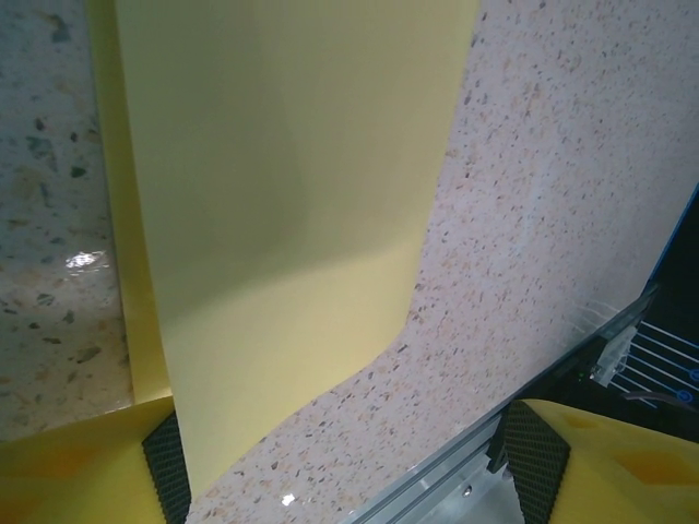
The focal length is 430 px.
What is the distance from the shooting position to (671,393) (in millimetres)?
583

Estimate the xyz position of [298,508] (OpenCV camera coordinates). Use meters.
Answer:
(-0.021, 0.100, 0.171)

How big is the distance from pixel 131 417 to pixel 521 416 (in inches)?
2.98

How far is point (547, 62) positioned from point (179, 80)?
137 mm

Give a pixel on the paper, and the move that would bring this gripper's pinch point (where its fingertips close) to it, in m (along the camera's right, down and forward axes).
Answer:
[284, 218], offset (-0.017, -0.045, 0.010)

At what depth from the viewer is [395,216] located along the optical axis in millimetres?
132

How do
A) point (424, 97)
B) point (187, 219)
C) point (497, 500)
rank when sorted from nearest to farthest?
1. point (187, 219)
2. point (424, 97)
3. point (497, 500)

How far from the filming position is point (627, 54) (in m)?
0.20

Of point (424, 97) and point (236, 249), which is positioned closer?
point (236, 249)

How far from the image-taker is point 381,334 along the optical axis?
156 mm

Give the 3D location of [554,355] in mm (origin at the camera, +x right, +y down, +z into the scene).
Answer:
(171, 78, 353)

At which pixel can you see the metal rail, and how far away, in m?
(437, 493), 0.294 m

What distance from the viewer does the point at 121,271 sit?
83 millimetres

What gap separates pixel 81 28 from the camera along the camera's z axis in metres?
0.06

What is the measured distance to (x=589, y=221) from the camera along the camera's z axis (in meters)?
0.27

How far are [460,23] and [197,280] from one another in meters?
0.10

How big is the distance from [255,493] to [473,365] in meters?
0.14

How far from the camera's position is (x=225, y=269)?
0.321 ft

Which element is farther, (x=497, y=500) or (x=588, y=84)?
(x=497, y=500)
